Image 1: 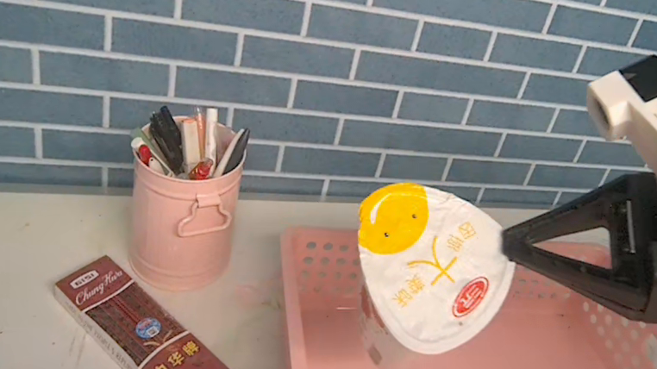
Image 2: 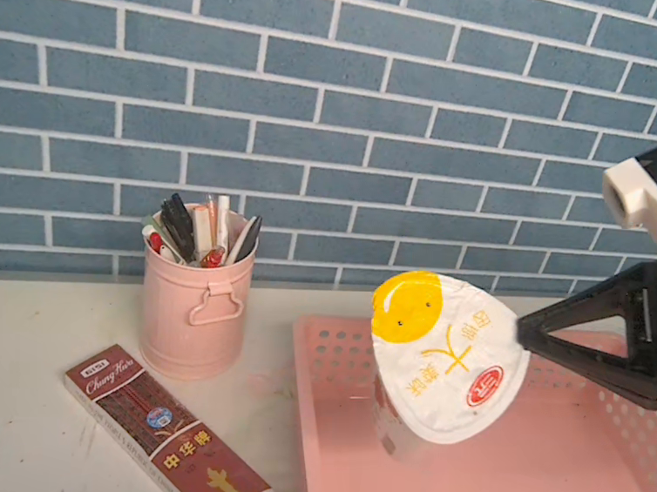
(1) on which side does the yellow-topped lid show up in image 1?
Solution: right
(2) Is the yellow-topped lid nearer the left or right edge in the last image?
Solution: right
